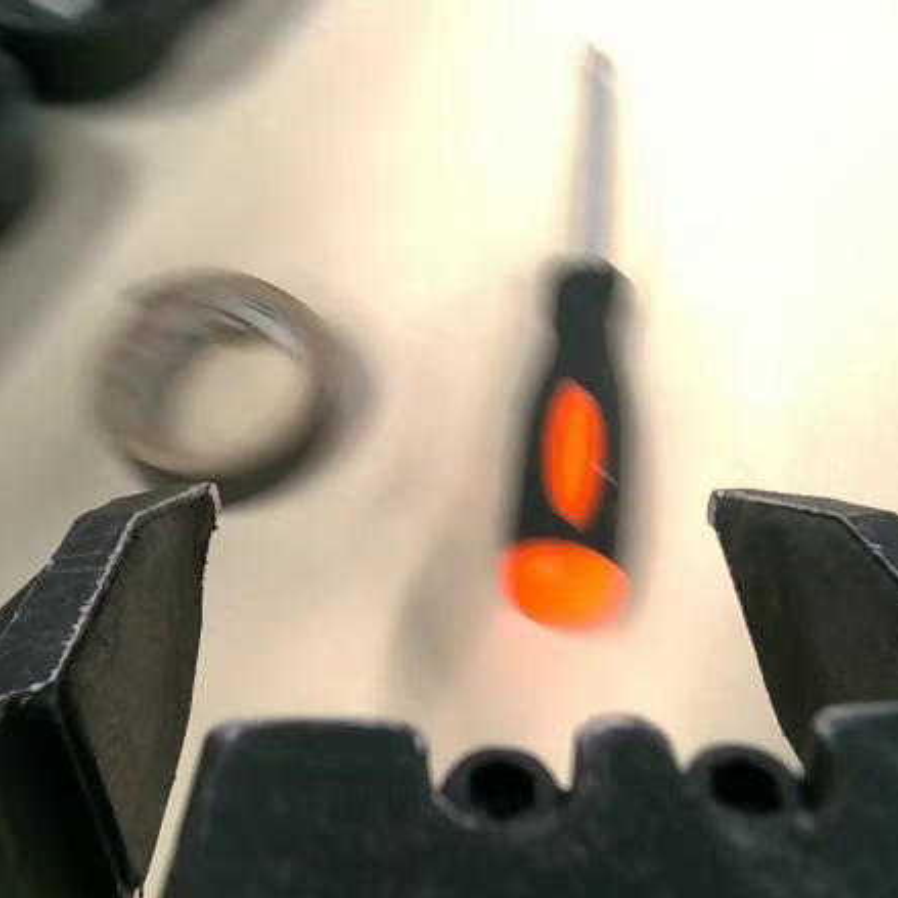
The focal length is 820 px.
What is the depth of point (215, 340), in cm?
18.6
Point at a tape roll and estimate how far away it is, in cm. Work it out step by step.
Position in the image: (197, 311)
Edges: (117, 336), (318, 437)
Span in pixels = √((318 − 117)² + (437 − 336)²) = 225 px
Real span ≈ 5.0 cm
Distance from the camera = focal length × real span ÷ span in pixels = 820 × 5.0 ÷ 225 = 18.2 cm
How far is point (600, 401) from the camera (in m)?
0.17
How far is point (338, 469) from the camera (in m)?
0.17
